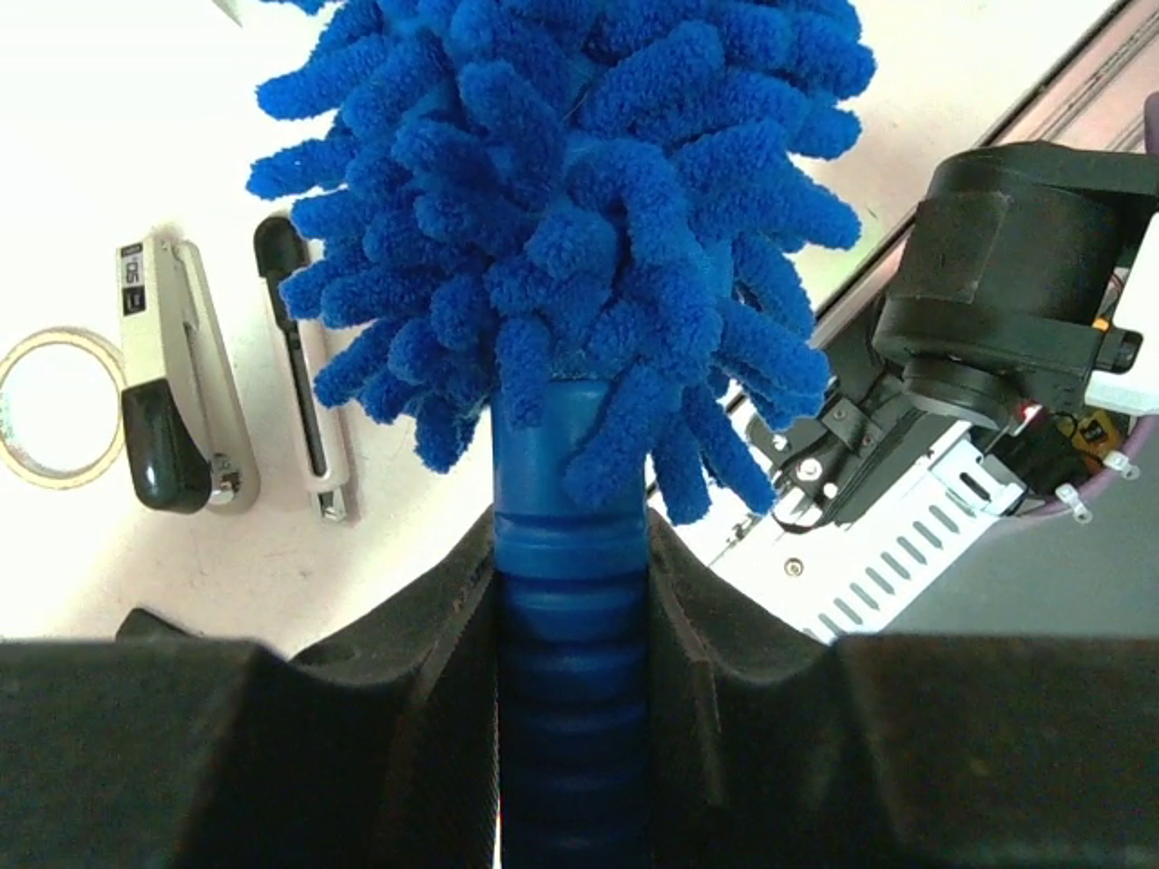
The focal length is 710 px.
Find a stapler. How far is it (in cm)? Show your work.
Location: (187, 439)
Opposite edges: (136, 243), (202, 507)
Span in pixels = √((202 − 136)² + (507 − 243)²) = 272 px
True span ≈ 14.3 cm
Depth = focal length × true span ÷ span in pixels = 710 × 14.3 ÷ 272 = 37.3 cm
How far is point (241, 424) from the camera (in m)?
0.396
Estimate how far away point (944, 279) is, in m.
0.228
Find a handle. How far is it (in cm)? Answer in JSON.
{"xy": [569, 562], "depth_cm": 10.6}
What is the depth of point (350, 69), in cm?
10.4
